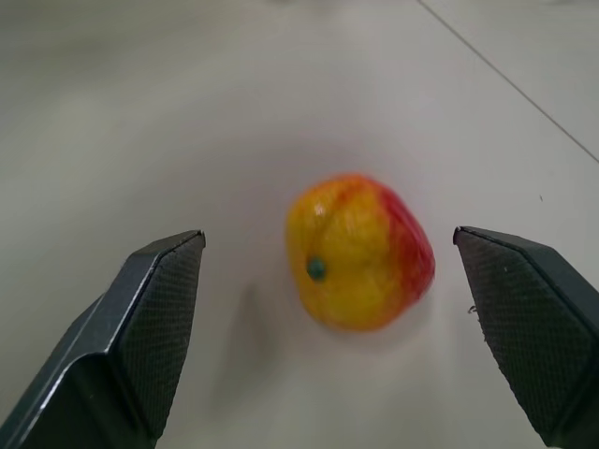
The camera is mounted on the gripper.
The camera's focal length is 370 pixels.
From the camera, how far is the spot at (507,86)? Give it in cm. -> 24.2 centimeters
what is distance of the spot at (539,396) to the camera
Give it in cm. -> 6.7 centimeters
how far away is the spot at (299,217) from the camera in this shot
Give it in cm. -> 12.1 centimeters
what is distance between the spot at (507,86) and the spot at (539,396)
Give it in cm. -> 23.4 centimeters
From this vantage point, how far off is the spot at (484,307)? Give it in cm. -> 8.8 centimeters
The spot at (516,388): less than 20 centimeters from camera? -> yes
